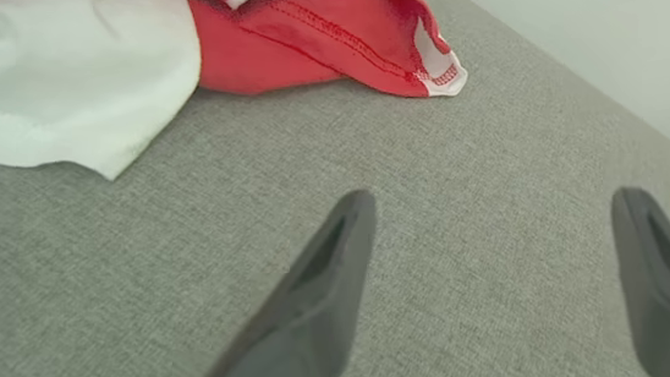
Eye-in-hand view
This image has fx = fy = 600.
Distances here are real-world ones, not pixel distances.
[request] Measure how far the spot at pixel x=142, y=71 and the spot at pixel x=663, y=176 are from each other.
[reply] 30.2 centimeters.
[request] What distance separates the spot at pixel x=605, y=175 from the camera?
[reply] 31.9 centimeters.
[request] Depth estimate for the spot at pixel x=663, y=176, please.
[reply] 34.4 centimeters.
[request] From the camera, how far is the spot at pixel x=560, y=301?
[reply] 23.7 centimeters.
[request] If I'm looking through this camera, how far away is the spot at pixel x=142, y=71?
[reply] 22.4 centimeters.
